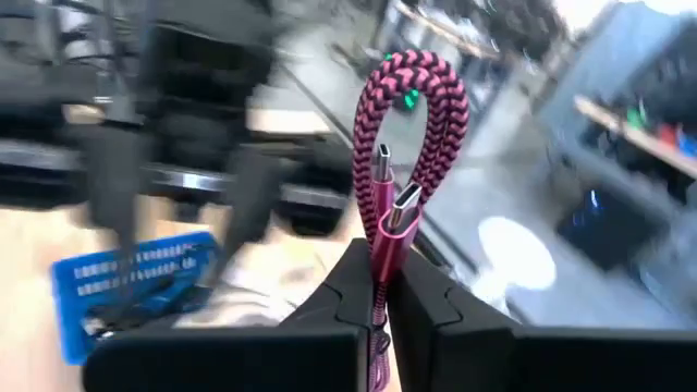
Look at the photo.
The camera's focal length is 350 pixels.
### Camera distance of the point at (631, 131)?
about 95.2 in

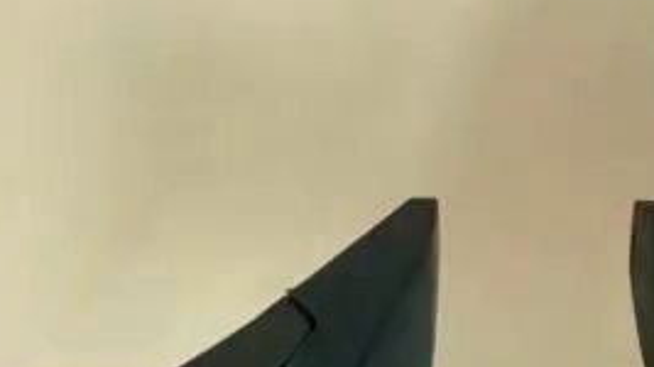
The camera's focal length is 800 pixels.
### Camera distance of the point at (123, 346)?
about 5.9 in

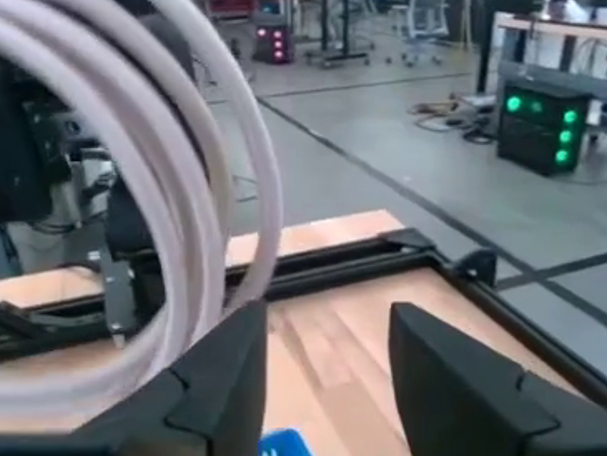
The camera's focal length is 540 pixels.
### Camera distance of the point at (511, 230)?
about 107.8 in

